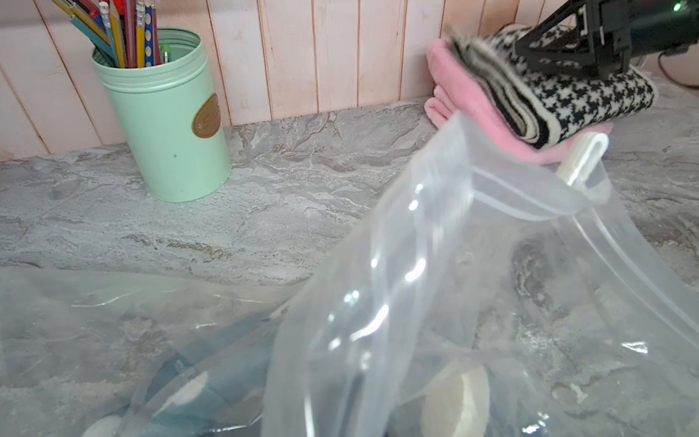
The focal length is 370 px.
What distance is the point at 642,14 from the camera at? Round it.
About 33 cm
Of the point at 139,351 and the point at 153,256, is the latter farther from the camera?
Yes
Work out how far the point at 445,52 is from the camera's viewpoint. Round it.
About 48 cm
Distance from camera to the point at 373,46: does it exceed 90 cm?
No
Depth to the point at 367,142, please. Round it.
About 50 cm
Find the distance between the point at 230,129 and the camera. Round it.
About 52 cm
